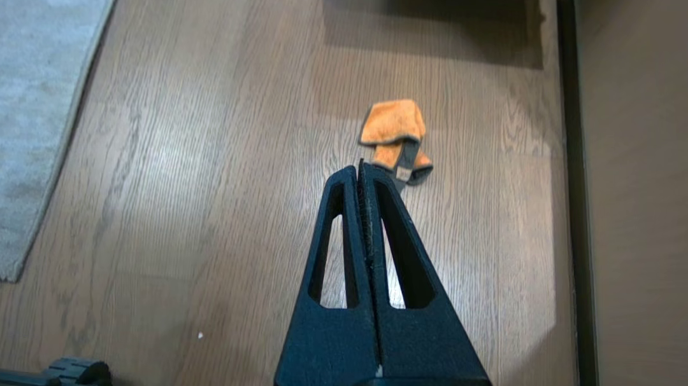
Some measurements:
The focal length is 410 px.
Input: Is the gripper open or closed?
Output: It is closed.
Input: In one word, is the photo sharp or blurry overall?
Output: Blurry
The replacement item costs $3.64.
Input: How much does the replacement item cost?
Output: $3.64
Input: What's the depth to the cloth located at (x=392, y=124) in millimetres? Number only.
Output: 733
Input: I'd like to know which is nearer the camera: the spot at pixel (x=492, y=86) or the floor located at (x=202, y=187).
Output: floor located at (x=202, y=187)
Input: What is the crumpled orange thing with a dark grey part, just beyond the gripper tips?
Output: It is a fluffy orange cloth with a dark grey part.
